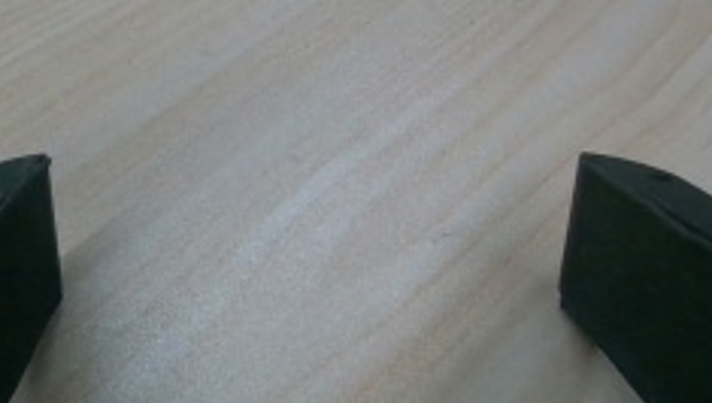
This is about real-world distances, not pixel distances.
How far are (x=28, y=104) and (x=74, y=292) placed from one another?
39mm

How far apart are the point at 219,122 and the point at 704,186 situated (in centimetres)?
8.7

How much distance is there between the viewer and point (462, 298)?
0.109m

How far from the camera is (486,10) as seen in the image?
142 mm

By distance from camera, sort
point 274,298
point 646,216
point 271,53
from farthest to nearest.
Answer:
point 271,53 → point 274,298 → point 646,216

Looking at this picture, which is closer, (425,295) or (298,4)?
(425,295)

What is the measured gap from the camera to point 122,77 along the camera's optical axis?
12.0cm

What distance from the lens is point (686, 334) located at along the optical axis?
0.077m

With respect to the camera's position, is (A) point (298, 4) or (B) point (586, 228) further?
(A) point (298, 4)

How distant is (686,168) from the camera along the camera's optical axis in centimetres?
12.8

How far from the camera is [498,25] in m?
0.140

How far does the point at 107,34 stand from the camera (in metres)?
0.125

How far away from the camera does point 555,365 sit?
106 mm

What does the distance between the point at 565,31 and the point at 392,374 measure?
0.270ft

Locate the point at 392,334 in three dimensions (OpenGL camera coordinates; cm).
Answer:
(0.5, -2.0, -10.4)

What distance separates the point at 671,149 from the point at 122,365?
10.4 cm

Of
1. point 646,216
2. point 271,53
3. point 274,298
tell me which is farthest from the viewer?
point 271,53

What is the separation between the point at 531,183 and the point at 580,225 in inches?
1.13

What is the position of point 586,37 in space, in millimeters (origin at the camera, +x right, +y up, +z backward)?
(47, 34, -142)

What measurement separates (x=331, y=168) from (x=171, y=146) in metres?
0.029

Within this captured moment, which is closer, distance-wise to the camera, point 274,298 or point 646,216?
point 646,216

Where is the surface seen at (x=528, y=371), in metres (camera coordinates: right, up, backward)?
(0.025, -0.025, -0.105)

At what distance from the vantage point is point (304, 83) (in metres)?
0.126
